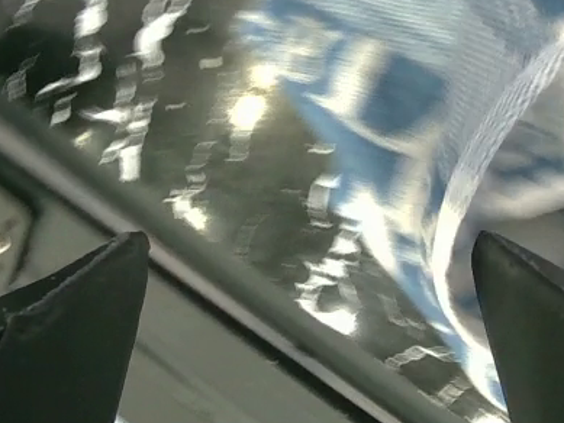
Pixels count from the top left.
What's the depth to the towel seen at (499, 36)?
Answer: The estimated depth of the towel seen at (499, 36) from the camera is 0.158m.
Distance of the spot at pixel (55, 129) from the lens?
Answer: The spot at pixel (55, 129) has a depth from the camera of 0.304m.
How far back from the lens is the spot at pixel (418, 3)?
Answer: From where the picture was taken, the spot at pixel (418, 3) is about 0.165m away.
